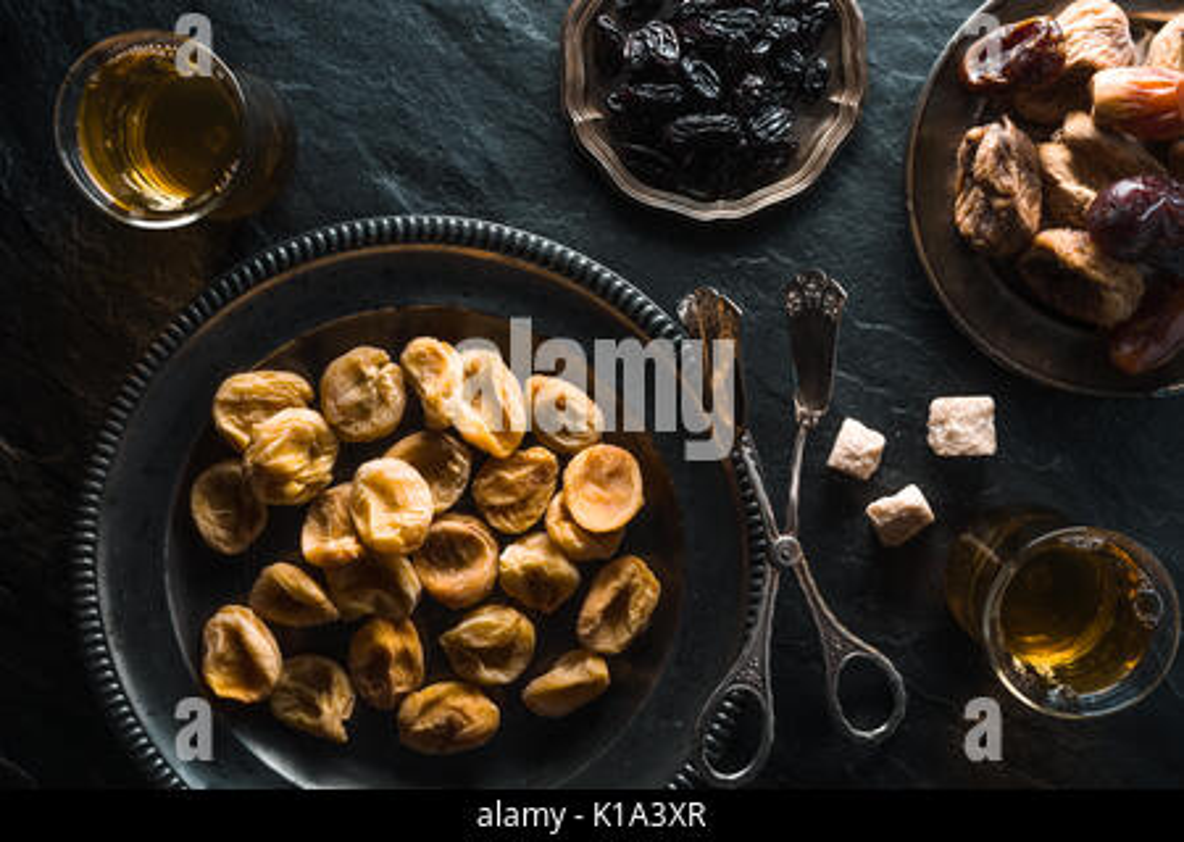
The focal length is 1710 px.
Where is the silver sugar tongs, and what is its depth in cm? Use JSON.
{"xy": [785, 545], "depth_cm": 68.1}
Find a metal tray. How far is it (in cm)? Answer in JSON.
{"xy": [311, 330], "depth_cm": 70.0}
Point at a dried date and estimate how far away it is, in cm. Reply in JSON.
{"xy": [1016, 56], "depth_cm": 68.6}
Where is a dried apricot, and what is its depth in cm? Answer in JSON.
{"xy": [490, 403], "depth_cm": 68.8}
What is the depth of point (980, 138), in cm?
69.5
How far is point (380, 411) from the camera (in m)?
0.691
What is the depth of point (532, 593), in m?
0.691
